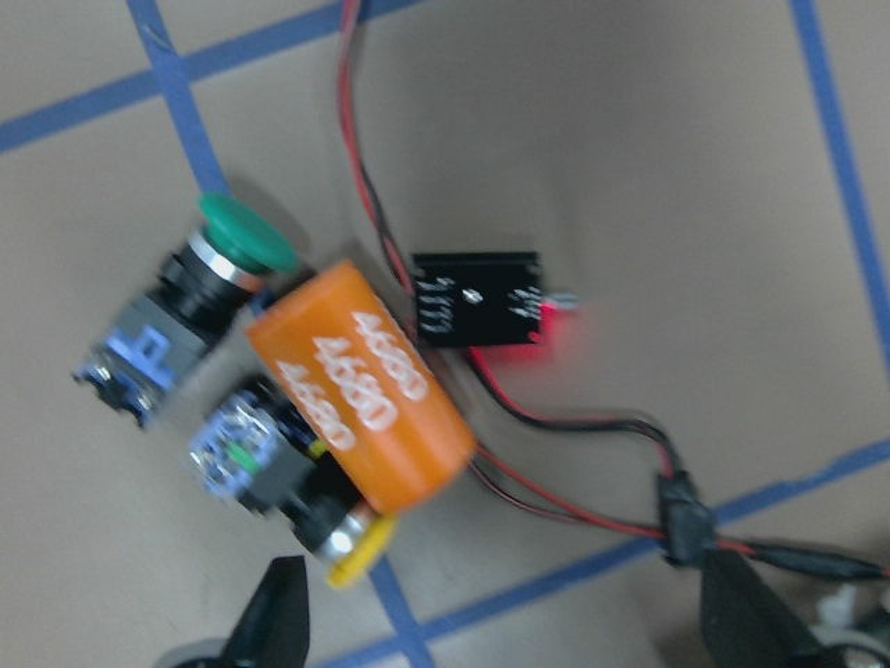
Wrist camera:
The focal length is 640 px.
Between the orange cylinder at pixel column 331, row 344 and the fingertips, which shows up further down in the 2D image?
the fingertips
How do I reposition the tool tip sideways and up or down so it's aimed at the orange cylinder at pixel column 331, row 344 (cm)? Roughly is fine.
5 cm left; 5 cm up
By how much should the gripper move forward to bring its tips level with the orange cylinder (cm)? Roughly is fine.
about 6 cm
